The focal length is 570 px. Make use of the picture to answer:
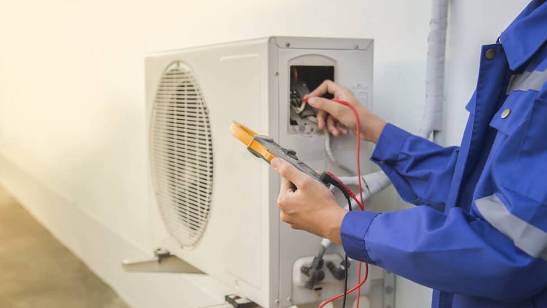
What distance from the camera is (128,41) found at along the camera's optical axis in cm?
281

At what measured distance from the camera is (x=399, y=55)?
1.46 metres

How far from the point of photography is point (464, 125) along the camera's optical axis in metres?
1.28

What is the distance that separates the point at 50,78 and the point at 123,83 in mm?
1562

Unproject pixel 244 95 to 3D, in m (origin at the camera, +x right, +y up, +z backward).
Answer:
(-0.07, 0.13, -1.28)

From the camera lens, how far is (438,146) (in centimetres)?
120

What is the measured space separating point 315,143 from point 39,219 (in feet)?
12.7

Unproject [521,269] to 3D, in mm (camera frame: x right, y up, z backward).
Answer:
(312, -146, -724)

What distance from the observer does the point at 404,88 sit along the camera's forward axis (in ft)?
4.75

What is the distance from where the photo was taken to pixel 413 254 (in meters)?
0.78

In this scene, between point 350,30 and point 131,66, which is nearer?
point 350,30

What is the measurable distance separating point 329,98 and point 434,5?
0.31 metres

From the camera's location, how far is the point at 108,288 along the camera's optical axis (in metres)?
3.22

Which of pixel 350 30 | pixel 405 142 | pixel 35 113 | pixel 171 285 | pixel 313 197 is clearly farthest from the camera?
pixel 35 113

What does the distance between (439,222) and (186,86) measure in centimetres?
91

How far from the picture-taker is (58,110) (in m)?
4.01

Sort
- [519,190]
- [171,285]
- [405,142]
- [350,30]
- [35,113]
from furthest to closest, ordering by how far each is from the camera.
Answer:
[35,113], [171,285], [350,30], [405,142], [519,190]

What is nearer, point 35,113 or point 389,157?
point 389,157

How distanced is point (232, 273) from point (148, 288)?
1.48 meters

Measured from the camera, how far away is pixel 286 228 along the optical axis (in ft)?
4.11

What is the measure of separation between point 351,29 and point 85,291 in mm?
2300

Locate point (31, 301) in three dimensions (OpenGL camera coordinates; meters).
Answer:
(-1.28, -0.78, -3.03)
